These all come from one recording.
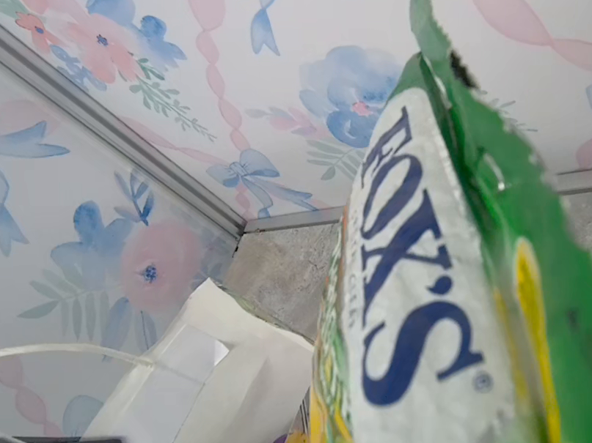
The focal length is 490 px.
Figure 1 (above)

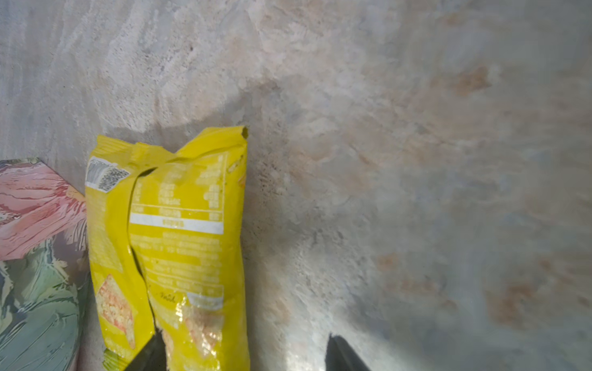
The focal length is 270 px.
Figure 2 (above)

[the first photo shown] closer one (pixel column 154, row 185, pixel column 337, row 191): pixel column 337, row 191
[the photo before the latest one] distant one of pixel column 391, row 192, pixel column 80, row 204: pixel column 80, row 204
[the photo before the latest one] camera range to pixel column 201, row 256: 88.3 cm
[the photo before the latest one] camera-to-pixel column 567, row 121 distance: 45.5 cm
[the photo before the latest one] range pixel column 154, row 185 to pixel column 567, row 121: 62.2 cm
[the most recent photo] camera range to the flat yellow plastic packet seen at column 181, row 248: 10.0 cm
